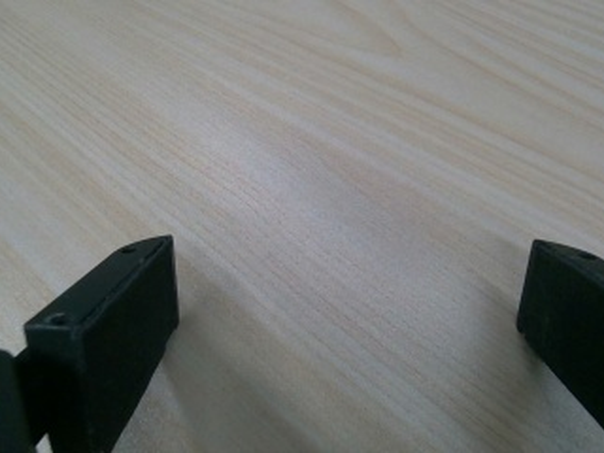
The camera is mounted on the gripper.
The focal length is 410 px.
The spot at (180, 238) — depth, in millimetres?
about 113 mm
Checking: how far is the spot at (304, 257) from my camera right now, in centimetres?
about 11.0 cm
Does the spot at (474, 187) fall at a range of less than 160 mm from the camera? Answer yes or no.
yes
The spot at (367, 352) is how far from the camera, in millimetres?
about 98 mm
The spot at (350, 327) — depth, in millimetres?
about 101 mm
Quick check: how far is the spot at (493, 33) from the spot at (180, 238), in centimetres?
about 13.6 cm
